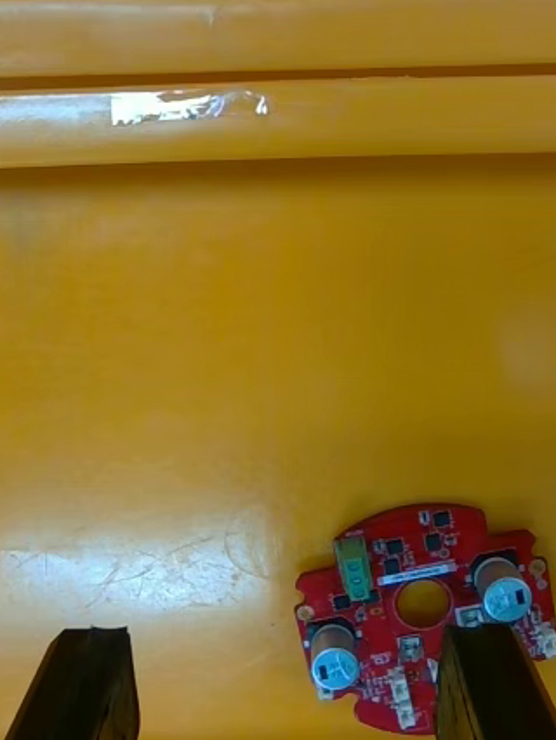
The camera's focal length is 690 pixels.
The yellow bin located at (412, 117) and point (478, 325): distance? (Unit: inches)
Roughly 3.9 in in a straight line.

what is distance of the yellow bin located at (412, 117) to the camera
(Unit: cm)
It's about 13.3 cm away.

